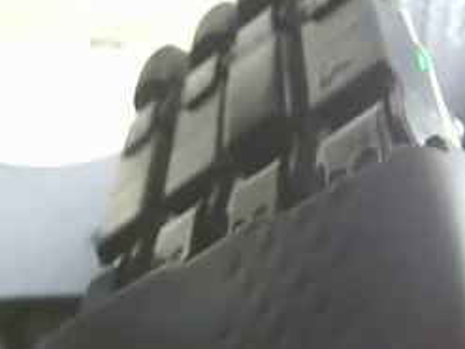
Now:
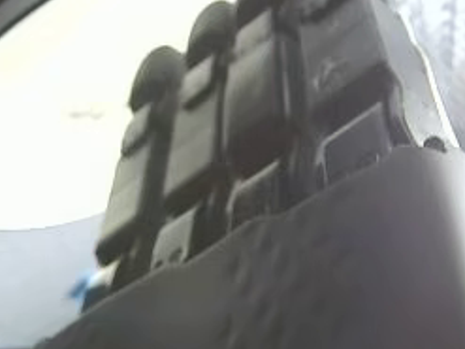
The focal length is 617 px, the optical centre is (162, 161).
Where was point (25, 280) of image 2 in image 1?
[46, 222]
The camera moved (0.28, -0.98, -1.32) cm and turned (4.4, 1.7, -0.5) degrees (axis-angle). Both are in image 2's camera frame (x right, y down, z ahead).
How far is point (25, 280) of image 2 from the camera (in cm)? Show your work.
Same point in image 1: (46, 222)
Lens distortion: small
Corrected for the turn = (46, 222) rotated by (-4.4, -1.7, 0.5) degrees = (25, 270)
Disparity in y = 270 - 280 = -10 px
Pixels from centre = 270 - 161 = 109 px
Depth = (focal length * move down - pixels from centre * move ahead) / disparity = (617 * (-0.98) - 109 * (-1.32)) / (-10) = (-604.66 - (-143.88)) / (-10) = -460.78 / (-10) = 46.1 cm
